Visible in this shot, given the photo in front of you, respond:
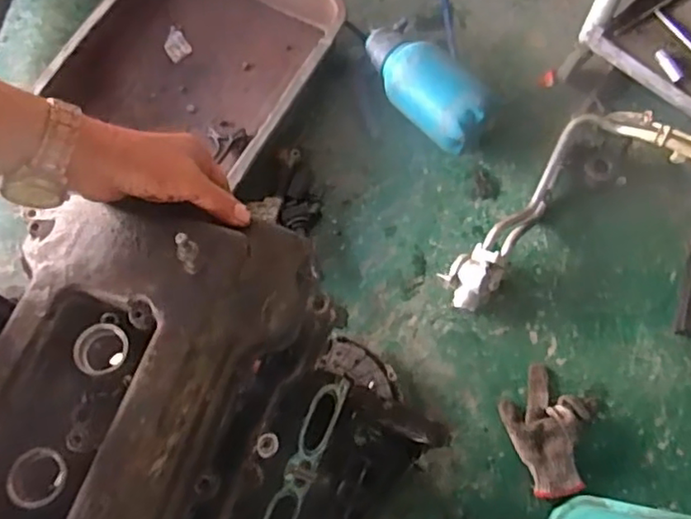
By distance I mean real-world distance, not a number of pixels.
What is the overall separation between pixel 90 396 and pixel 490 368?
73.8 centimetres

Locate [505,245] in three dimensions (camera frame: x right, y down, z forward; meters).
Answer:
(0.264, -0.022, 1.021)

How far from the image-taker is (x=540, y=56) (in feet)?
3.974

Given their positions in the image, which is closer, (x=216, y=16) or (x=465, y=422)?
(x=465, y=422)

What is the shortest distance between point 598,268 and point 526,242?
0.419ft

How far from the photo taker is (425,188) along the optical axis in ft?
3.750

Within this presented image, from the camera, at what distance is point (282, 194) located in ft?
3.509

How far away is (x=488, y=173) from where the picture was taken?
113.9 cm

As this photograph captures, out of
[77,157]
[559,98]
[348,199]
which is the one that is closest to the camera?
[77,157]

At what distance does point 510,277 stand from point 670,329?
27.0cm

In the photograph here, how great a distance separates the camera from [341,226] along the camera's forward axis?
1.083 m

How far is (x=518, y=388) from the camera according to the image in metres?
1.018

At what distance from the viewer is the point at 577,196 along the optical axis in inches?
43.14

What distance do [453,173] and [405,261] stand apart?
195mm

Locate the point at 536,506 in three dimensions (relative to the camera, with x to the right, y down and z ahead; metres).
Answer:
(0.281, 0.363, 0.913)

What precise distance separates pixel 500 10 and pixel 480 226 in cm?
47.7

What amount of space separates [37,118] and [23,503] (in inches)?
9.50

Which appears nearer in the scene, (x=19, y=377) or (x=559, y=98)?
(x=19, y=377)

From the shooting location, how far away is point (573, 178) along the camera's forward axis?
3.631 feet

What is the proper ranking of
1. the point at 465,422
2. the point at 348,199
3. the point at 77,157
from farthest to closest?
the point at 348,199 → the point at 465,422 → the point at 77,157

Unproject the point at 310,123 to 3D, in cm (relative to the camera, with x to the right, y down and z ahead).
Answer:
(-6.2, -23.9, 110.3)

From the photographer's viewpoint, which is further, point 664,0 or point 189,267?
point 664,0

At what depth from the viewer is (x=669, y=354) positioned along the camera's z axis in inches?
39.86
